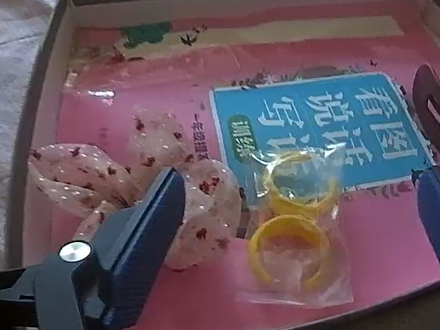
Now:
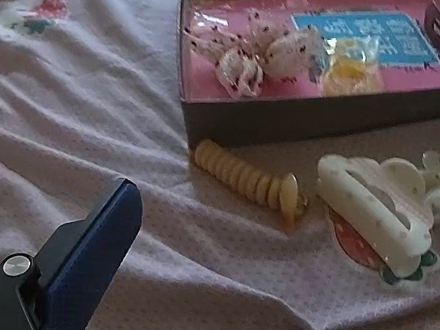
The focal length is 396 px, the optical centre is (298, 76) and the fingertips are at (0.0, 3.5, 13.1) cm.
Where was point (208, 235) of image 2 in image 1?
out of view
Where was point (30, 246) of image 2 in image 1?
out of view
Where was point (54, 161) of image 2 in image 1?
out of view
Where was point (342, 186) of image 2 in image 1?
out of view
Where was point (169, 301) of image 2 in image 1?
out of view
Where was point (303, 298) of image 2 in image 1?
out of view
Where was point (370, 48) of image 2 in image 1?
[328, 170]
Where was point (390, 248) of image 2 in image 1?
out of view
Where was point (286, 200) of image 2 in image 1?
out of view
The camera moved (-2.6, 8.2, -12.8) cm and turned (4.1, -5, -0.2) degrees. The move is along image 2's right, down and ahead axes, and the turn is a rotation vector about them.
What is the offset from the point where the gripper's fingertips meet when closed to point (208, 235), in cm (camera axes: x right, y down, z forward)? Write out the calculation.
In image 1: out of view, so can't triangulate
Depth by eye ≈ 18.1 cm
Right of the camera ≈ -4.5 cm
Down from the camera ≈ 7.9 cm
Offset = (right, down, depth) - fingertips = (-4.5, 7.9, 18.1) - (0.0, 3.5, 13.1) = (-4.5, 4.4, 5.0) cm
Would closing now pinch that exact spot? no
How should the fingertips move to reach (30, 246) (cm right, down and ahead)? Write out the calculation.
In image 1: out of view, so can't triangulate
Depth by eye ≈ 14.7 cm
Right of the camera ≈ -13.1 cm
Down from the camera ≈ 8.3 cm
Offset = (right, down, depth) - fingertips = (-13.1, 8.3, 14.7) - (0.0, 3.5, 13.1) = (-13.1, 4.8, 1.6) cm
Would closing now pinch that exact spot? no
